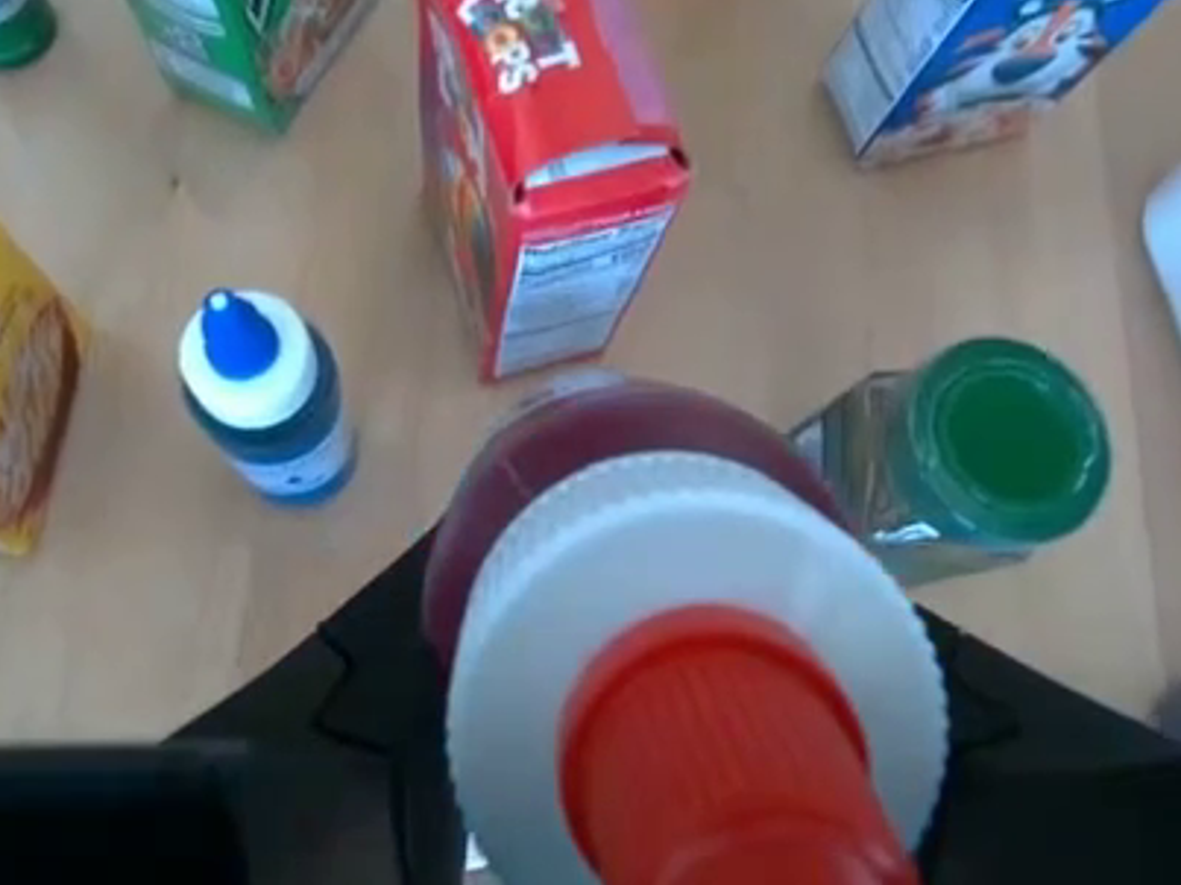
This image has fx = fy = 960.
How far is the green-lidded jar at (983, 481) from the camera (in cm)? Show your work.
Physical size ≈ 4.4 cm
Opposite edges: (910, 371), (1030, 551)
Size in the image = √((1030 − 910)² + (551 − 371)²) = 216 px
Depth = focal length × physical size ÷ size in the image = 960 × 4.4 ÷ 216 = 19.6 cm
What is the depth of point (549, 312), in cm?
25.0
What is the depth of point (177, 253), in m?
0.308
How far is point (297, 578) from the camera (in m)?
0.281
